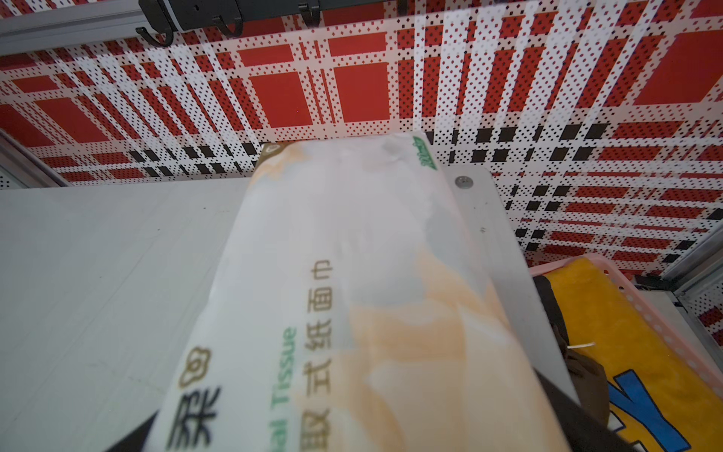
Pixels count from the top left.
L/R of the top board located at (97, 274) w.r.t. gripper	left
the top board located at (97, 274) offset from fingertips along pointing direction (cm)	7.2
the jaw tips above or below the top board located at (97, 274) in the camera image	below
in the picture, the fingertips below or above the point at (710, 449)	above
